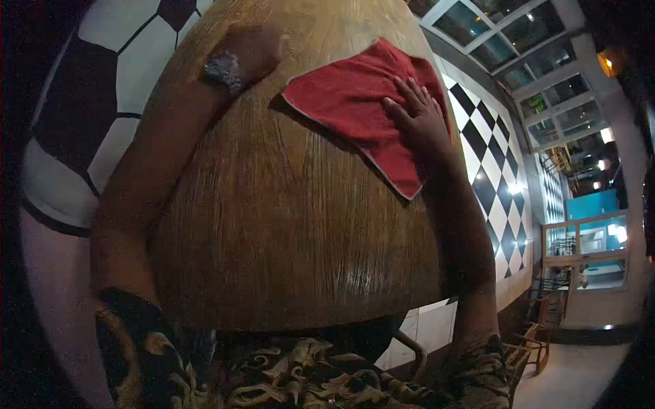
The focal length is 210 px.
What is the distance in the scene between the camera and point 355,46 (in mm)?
351

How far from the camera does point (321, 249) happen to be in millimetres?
272

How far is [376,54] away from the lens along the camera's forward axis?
14.20 inches

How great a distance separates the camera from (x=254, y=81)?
266mm

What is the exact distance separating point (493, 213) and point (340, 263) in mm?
1953

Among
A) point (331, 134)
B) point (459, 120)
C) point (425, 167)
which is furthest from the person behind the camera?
point (459, 120)

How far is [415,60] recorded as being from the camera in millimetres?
392

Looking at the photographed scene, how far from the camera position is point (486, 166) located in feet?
5.550

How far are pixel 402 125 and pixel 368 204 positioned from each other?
0.159m

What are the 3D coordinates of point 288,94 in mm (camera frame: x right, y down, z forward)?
(-81, -177, 285)

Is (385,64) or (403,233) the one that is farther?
(385,64)

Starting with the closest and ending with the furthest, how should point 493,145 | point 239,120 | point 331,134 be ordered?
1. point 239,120
2. point 331,134
3. point 493,145

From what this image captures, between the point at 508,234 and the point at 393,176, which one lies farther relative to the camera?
the point at 508,234

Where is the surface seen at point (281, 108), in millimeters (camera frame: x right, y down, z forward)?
(-88, -150, 281)

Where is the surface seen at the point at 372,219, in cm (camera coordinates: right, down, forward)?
(4.7, 1.7, 30.7)

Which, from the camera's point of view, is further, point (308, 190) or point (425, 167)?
point (425, 167)

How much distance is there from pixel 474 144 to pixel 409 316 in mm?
1658

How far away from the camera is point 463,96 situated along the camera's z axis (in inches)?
68.90

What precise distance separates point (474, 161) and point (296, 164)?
1846 mm

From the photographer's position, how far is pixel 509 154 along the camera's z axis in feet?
6.521

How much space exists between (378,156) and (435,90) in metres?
0.250

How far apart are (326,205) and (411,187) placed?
0.150 meters

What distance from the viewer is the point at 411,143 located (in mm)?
340
